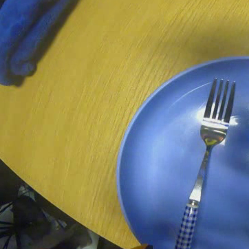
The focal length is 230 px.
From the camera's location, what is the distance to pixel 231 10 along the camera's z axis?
0.17 m

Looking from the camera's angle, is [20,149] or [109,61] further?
[20,149]

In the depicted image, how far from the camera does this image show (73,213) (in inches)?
10.35

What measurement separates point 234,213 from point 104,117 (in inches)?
6.50

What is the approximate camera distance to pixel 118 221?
226 millimetres

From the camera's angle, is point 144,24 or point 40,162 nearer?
point 144,24

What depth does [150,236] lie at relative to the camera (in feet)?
0.55

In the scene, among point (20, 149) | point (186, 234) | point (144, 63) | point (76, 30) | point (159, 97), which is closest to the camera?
point (186, 234)

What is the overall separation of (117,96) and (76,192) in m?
0.13

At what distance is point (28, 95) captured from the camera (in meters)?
0.32

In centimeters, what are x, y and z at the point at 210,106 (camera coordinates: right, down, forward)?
(6.3, -1.7, 16.2)

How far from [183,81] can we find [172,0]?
0.12 m

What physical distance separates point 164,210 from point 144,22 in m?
0.21

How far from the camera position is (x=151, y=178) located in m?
0.19

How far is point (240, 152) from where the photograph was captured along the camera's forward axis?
0.516ft

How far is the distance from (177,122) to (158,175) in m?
0.05

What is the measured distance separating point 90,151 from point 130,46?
132mm

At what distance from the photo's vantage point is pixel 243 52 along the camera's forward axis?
167 millimetres

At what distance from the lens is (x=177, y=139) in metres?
0.18

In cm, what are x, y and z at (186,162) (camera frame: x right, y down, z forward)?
(5.1, 3.5, 17.9)

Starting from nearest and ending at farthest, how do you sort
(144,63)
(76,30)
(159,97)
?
(159,97) → (144,63) → (76,30)

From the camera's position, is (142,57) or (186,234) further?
(142,57)

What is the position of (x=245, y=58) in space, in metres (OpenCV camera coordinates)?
(0.080, -0.058, 0.139)
